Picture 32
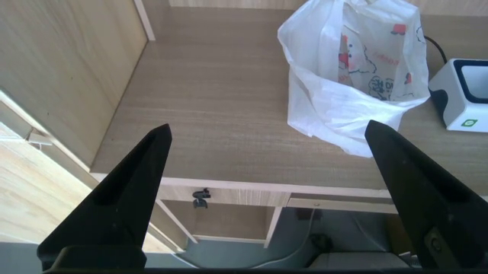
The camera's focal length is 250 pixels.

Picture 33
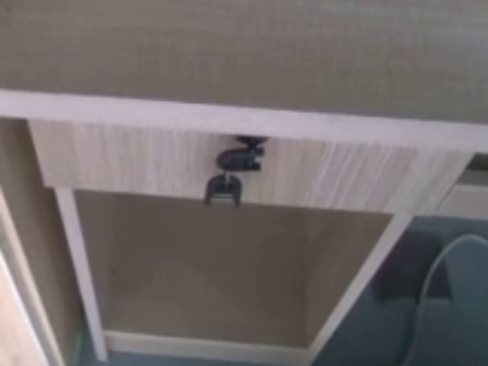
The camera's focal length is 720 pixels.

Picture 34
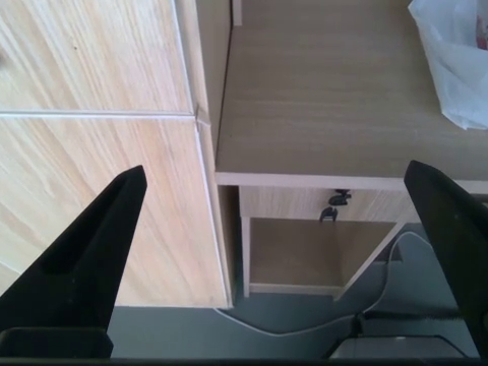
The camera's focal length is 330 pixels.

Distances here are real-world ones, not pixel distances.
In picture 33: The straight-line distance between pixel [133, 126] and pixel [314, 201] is 15 cm.
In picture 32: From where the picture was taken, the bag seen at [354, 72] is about 48 cm away.
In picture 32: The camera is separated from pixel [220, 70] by 49 cm.
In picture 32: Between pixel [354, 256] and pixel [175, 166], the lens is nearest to pixel [175, 166].
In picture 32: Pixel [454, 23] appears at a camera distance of 58 cm.
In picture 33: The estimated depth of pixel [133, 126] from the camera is 44 cm.
